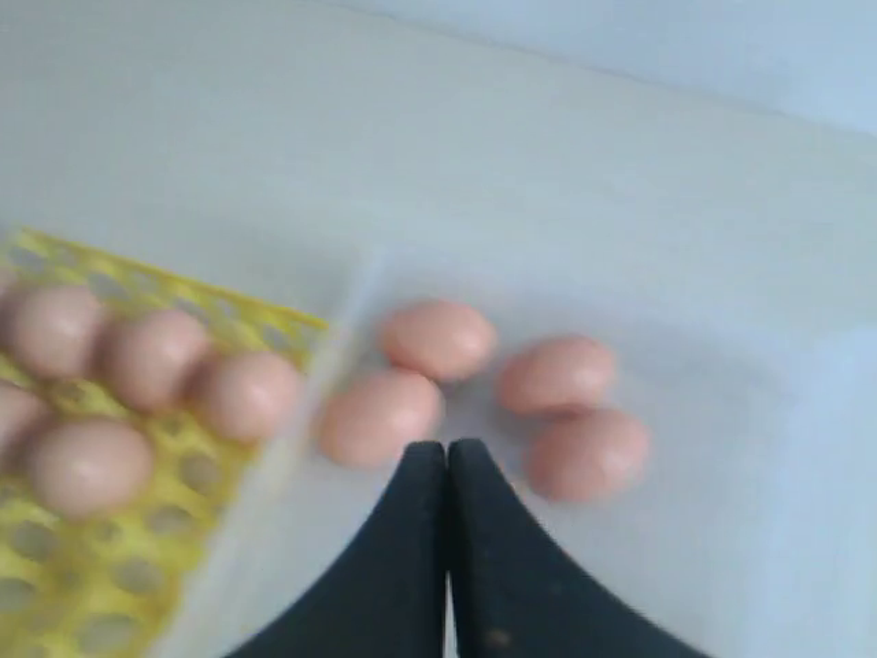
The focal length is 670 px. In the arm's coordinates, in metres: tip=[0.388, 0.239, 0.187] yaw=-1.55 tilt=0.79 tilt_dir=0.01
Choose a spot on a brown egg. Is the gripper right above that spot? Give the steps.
Brown egg: at (589, 455)
Going straight down, the gripper lands at: (424, 568)
Offset right in the picture ~ 0.071 m
Offset up in the picture ~ 0.045 m
Picture right, in the arm's axes = (cos(yaw), sin(yaw)) = (cos(-1.55), sin(-1.55)) = (0.021, -1.000)
Picture up, in the arm's axes = (-sin(yaw), cos(yaw)) = (1.000, 0.021)
Move = offset right * picture right + offset up * picture up = 0.071 * (0.021, -1.000) + 0.045 * (1.000, 0.021) = (0.046, -0.070) m
Target = tip + move = (0.388, 0.239) + (0.046, -0.070) = (0.434, 0.169) m
Length of the move = sqrt(0.046**2 + (-0.070)**2) = 0.084 m
Lined up (within 0.02 m)? 0.084 >= 0.02, so no
